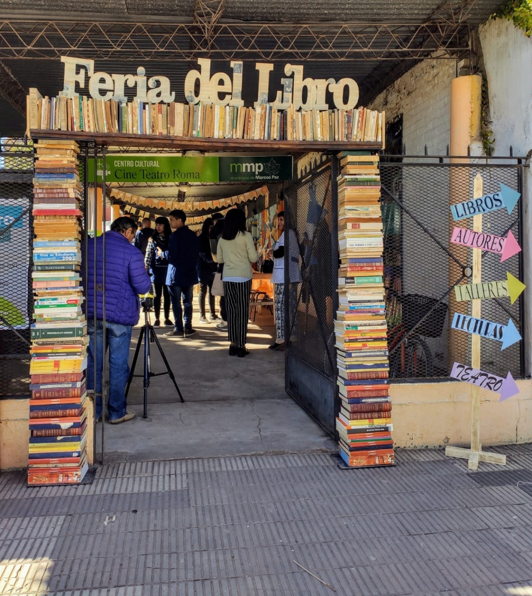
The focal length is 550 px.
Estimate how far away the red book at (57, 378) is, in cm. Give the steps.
Endpoints: (30, 379), (84, 376)
Real size ~ 39.4 cm
Size in pixels = sqrt((84 - 30)**2 + (379 - 376)**2) = 54 px
Depth = focal length * real size / size in pixels = 550 * 39.4 / 54 = 401.3 cm
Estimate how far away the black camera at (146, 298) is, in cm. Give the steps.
Endpoints: (150, 282), (152, 310)
Real size ~ 27.4 cm
Size in pixels = sqrt((152 - 150)**2 + (310 - 282)**2) = 28 px
Depth = focal length * real size / size in pixels = 550 * 27.4 / 28 = 538.2 cm
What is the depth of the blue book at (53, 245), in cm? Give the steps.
Endpoints: (33, 244), (80, 244)
Real size ~ 34.2 cm
Size in pixels = 80 - 33 = 47 px
Depth = focal length * real size / size in pixels = 550 * 34.2 / 47 = 400.2 cm
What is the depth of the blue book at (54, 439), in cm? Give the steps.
Endpoints: (29, 441), (84, 438)
Real size ~ 39.9 cm
Size in pixels = sqrt((84 - 29)**2 + (441 - 438)**2) = 55 px
Depth = focal length * real size / size in pixels = 550 * 39.9 / 55 = 399.0 cm
